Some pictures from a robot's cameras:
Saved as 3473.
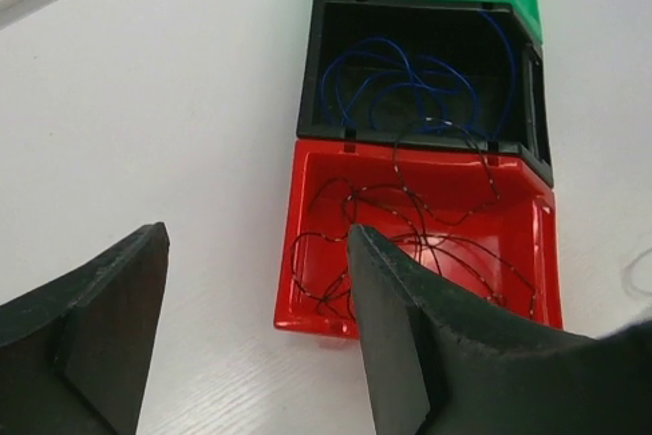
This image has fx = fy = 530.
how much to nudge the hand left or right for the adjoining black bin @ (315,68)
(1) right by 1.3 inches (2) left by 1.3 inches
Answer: 1
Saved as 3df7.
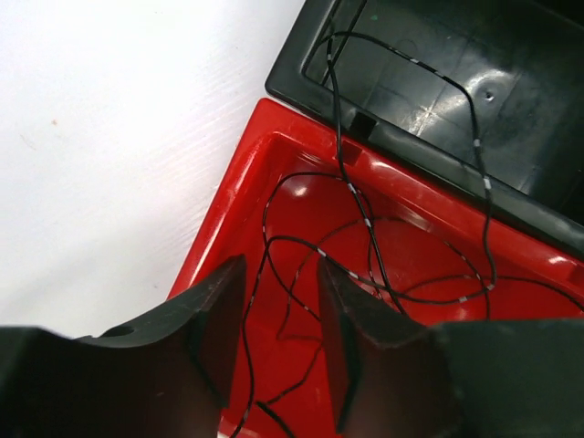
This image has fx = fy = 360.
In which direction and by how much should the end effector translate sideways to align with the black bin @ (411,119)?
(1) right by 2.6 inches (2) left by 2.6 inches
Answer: 1
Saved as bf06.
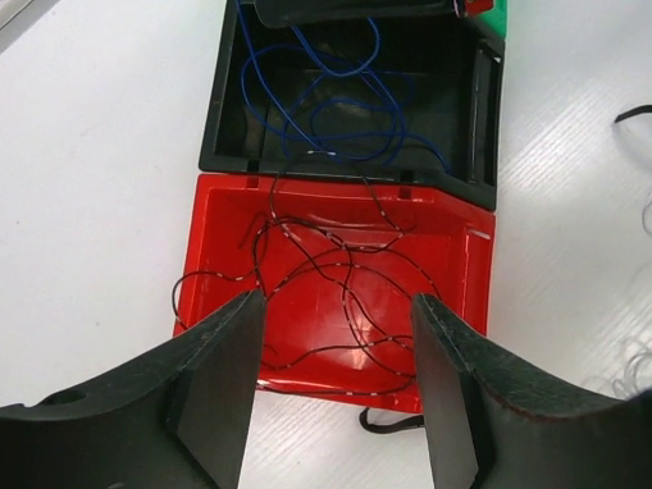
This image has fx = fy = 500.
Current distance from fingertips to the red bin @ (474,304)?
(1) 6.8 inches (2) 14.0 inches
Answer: 1
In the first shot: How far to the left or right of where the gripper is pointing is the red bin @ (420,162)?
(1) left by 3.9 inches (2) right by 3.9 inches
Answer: 2
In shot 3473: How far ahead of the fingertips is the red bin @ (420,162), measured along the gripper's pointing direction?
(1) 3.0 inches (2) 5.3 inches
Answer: 2
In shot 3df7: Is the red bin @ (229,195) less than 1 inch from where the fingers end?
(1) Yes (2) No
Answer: 2
